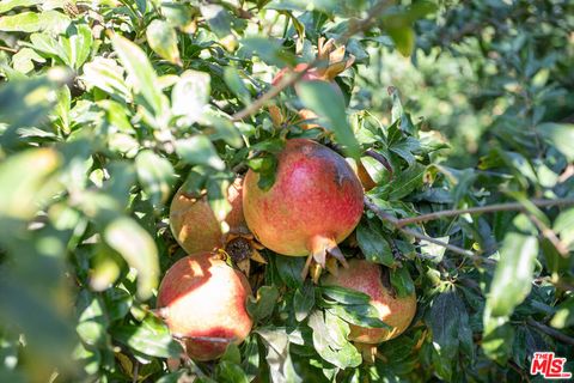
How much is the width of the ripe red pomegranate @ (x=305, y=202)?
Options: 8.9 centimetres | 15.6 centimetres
8.9 centimetres
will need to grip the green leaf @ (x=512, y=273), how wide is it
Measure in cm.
2.3 centimetres
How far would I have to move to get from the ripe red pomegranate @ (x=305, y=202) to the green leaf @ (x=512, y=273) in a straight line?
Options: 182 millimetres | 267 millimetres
182 millimetres
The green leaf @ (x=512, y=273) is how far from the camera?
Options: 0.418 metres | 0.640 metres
0.640 metres
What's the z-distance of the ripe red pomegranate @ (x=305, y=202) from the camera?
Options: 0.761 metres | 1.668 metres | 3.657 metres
0.761 metres
